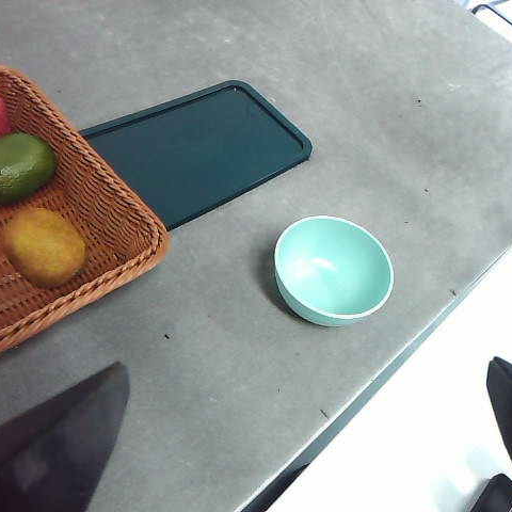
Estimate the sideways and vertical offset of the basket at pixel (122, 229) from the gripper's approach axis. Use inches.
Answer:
6.9 inches to the left, then 2.5 inches down
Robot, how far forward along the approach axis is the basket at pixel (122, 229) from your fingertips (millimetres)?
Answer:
325 millimetres
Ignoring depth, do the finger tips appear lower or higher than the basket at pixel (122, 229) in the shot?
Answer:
lower
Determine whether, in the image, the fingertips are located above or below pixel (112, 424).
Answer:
above
